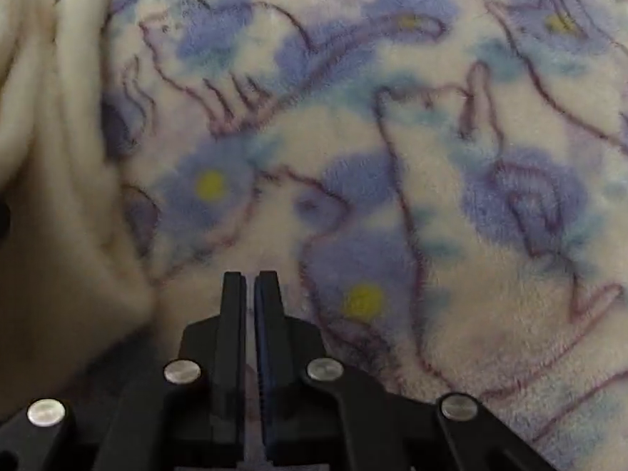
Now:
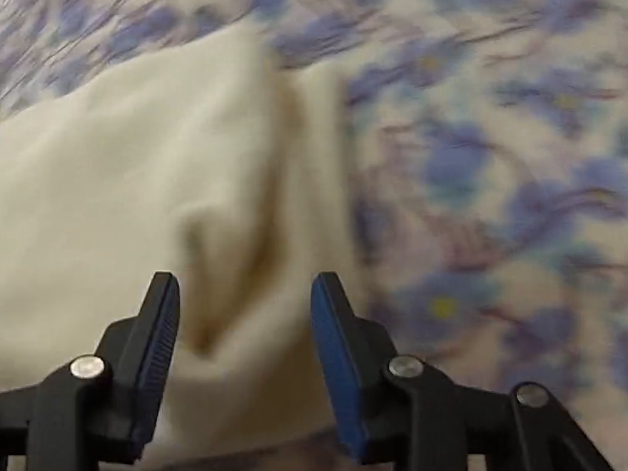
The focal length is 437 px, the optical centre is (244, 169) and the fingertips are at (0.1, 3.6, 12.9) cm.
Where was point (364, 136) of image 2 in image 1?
[124, 35]
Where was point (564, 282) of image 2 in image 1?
[368, 118]
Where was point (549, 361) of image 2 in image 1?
[379, 224]
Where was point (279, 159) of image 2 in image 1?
[11, 53]
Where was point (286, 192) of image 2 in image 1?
[9, 78]
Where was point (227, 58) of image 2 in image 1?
out of view
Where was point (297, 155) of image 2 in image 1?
[32, 50]
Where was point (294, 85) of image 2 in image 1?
[58, 6]
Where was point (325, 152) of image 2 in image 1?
[71, 49]
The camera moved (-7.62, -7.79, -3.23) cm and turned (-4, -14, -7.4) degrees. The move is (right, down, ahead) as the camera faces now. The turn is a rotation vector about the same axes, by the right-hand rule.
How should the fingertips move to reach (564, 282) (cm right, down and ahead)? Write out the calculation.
Match in image 1: (368, 118)
Lens distortion: too large to triangulate
Depth: about 17.3 cm
Right of the camera: about 16.3 cm
Down from the camera: about 5.8 cm
Offset = (right, down, depth) - fingertips = (16.3, 5.8, 17.3) - (0.1, 3.6, 12.9) = (16.2, 2.2, 4.4) cm
Would the fingertips close on that exact spot? no
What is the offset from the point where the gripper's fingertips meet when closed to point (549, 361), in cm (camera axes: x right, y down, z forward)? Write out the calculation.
Match in image 1: (379, 224)
Lens distortion: too large to triangulate
Depth: about 16.2 cm
Right of the camera: about 15.1 cm
Down from the camera: about 9.5 cm
Offset = (right, down, depth) - fingertips = (15.1, 9.5, 16.2) - (0.1, 3.6, 12.9) = (15.0, 5.9, 3.3) cm
Would the fingertips close on that exact spot? no
